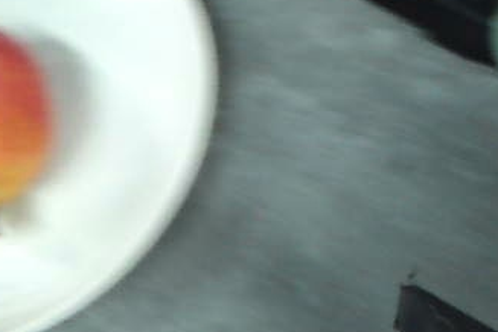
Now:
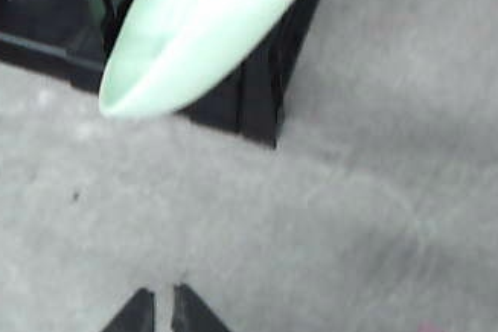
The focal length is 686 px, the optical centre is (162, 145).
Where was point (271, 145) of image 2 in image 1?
out of view
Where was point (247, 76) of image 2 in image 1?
out of view
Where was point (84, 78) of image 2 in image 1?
[451, 33]
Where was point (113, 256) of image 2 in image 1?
[441, 256]
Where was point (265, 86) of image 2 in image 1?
out of view
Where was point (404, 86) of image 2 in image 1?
out of view
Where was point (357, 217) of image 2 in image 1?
out of view
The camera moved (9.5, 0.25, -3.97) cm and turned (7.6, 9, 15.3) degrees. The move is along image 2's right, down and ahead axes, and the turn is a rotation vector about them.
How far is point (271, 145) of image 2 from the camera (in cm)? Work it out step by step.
Match in image 1: out of view, so can't triangulate
Depth ≈ 30.4 cm
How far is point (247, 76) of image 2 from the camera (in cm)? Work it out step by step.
Match in image 1: out of view, so can't triangulate
Depth ≈ 26.1 cm
